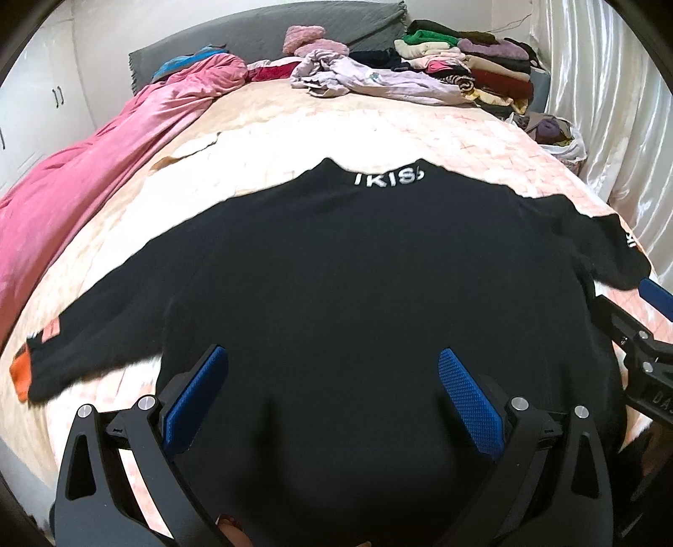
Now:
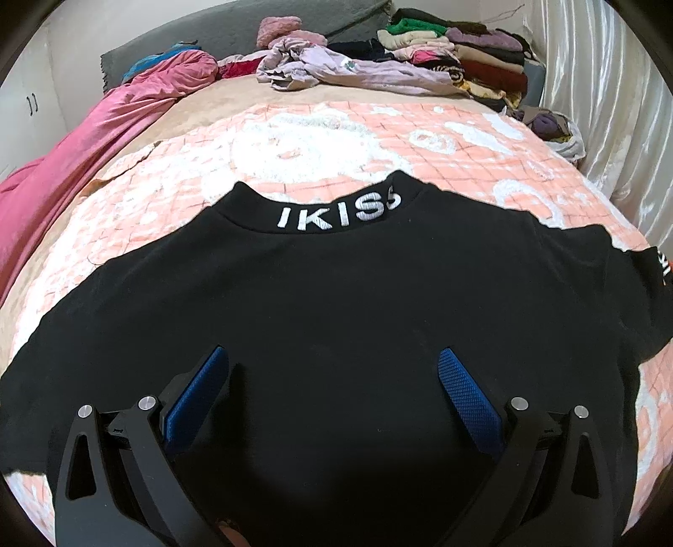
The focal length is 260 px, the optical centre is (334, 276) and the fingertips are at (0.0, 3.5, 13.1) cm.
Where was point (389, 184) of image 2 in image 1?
[417, 165]
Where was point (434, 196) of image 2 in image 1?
[443, 174]
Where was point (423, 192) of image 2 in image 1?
[436, 171]
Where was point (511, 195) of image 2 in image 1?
[498, 177]
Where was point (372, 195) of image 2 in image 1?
[408, 169]
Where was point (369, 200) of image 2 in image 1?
[407, 172]
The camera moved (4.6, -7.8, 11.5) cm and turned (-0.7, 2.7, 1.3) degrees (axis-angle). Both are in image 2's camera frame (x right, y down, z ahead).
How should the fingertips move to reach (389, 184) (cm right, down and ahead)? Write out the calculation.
In image 1: (417, 165)
Lens distortion: too large to triangulate
Depth by eye ≈ 18.5 cm
Right of the camera ≈ 4.2 cm
Down from the camera ≈ -7.0 cm
Offset = (right, down, depth) - fingertips = (4.2, -7.0, 18.5) - (0.0, 3.5, 13.1) = (4.2, -10.5, 5.4) cm
If I closed now, would that point be between the fingertips? no
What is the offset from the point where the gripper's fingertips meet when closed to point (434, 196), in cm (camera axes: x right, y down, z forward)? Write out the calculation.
In image 1: (443, 174)
Lens distortion: too large to triangulate
Depth by eye ≈ 18.4 cm
Right of the camera ≈ 7.7 cm
Down from the camera ≈ -6.2 cm
Offset = (right, down, depth) - fingertips = (7.7, -6.2, 18.4) - (0.0, 3.5, 13.1) = (7.7, -9.7, 5.3) cm
If I closed now, would that point be between the fingertips? no
